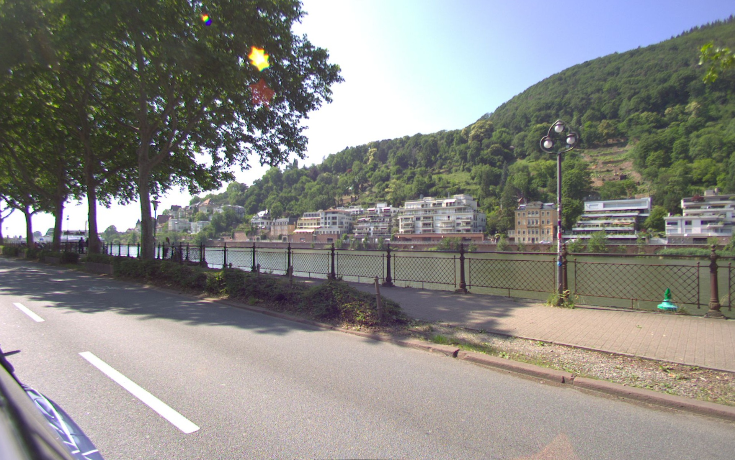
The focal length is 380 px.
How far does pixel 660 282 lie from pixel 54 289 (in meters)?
15.9

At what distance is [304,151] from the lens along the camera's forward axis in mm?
22618

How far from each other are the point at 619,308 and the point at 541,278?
61.6 inches

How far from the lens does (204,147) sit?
27.0 metres

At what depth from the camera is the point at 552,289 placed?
8.39 meters

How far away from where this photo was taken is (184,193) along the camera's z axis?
33637mm

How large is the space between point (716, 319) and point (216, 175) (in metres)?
29.1

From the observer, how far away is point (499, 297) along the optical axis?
9.60m

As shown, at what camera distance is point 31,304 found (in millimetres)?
8821

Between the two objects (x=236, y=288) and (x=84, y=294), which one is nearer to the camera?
(x=236, y=288)

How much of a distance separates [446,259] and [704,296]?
5.18 metres

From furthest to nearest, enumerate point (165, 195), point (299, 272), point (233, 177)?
1. point (165, 195)
2. point (233, 177)
3. point (299, 272)

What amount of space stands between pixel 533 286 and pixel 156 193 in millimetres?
39145

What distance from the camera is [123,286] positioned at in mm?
13384

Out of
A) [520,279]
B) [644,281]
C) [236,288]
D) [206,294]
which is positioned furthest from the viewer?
[206,294]

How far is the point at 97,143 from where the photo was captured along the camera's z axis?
28619mm

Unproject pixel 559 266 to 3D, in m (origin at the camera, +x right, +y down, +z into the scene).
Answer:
(4.20, 0.79, 8.10)

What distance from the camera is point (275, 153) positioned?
77.2 ft

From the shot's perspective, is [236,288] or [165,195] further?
[165,195]

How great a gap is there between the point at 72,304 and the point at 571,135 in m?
11.9

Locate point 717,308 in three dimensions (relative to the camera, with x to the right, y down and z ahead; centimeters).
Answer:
(642, 139, 690)

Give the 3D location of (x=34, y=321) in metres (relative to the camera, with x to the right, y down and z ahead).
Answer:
(-5.94, 1.63, 6.93)

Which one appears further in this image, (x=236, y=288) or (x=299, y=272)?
(x=299, y=272)
